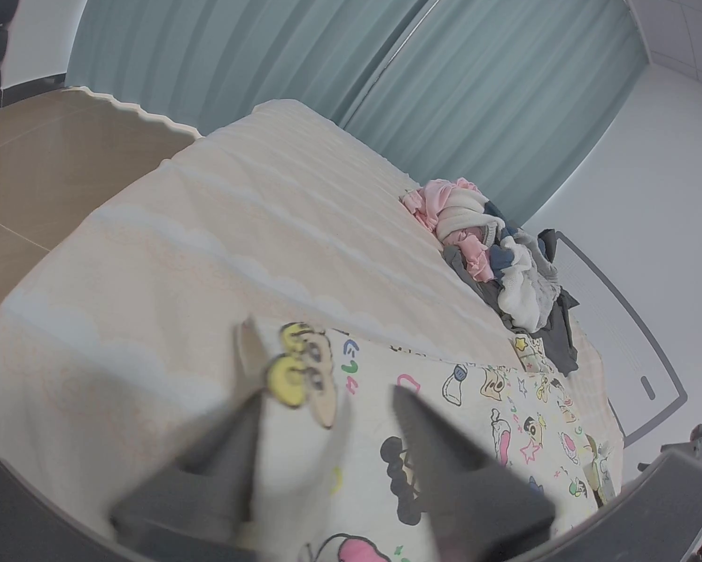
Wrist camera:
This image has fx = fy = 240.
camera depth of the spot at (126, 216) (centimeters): 10.3
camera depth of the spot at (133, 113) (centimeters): 82.5
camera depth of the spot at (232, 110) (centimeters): 100.1
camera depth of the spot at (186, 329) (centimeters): 8.9
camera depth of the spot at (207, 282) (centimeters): 11.1
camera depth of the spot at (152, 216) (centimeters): 11.3
